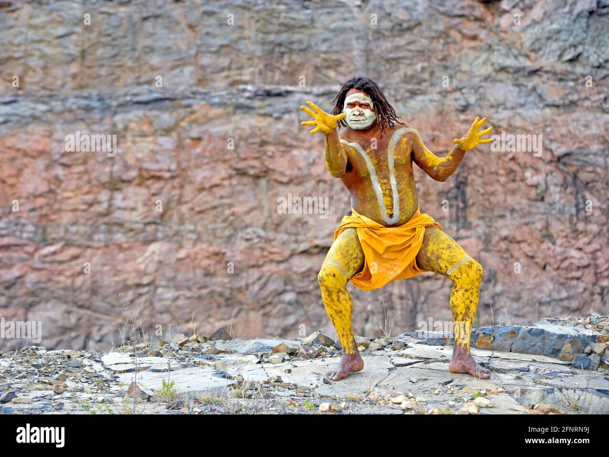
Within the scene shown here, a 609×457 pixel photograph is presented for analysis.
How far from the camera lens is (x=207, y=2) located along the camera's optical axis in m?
12.5

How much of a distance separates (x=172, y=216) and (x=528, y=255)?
6.45 m

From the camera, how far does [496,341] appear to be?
5.39 metres

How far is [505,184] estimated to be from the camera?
11619mm

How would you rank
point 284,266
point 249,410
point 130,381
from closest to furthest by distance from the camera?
1. point 249,410
2. point 130,381
3. point 284,266

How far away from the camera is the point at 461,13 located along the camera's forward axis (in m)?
12.3

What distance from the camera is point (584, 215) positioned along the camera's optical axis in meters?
11.4

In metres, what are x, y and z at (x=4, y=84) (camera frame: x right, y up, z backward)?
(-5.86, 2.80, -12.37)

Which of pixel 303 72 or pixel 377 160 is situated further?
pixel 303 72

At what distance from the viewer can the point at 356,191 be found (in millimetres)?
4860

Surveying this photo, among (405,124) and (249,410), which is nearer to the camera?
(249,410)

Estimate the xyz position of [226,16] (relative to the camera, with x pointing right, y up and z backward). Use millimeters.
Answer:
(-1542, 4160, -12496)

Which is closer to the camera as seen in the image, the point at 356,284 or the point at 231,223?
the point at 356,284

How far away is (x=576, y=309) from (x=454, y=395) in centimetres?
796

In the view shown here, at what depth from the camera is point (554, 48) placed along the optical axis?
1205cm

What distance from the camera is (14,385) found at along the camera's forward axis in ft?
15.1

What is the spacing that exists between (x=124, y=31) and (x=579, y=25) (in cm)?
874

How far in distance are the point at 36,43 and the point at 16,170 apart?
2.73 meters

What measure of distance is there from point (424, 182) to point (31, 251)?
716 centimetres

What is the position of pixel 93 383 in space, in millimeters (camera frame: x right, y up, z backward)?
(-1557, -1146, -4691)

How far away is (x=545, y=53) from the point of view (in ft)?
39.8

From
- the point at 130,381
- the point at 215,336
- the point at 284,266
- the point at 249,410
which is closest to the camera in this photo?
the point at 249,410

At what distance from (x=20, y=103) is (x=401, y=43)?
7324mm
